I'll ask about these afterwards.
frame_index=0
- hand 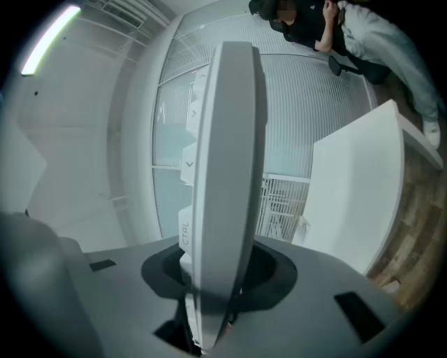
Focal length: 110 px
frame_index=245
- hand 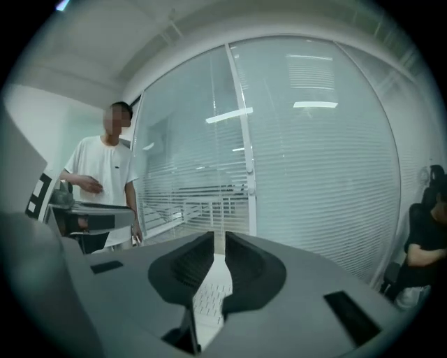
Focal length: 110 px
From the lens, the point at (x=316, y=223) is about 33.8 cm away.
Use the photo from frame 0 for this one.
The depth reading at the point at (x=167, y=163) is 87.5 cm.
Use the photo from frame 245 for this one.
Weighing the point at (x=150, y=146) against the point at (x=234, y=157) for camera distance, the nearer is the point at (x=234, y=157).
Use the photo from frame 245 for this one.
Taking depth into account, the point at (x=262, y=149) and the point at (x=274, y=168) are 9.3 cm apart.
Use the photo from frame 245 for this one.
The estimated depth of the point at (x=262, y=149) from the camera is 42.7 cm.
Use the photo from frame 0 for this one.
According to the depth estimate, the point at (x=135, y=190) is 105.2 cm from the camera.
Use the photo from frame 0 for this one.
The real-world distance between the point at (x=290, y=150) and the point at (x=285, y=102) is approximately 34.3 cm.
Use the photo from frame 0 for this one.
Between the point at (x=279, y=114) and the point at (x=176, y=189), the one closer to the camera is the point at (x=279, y=114).
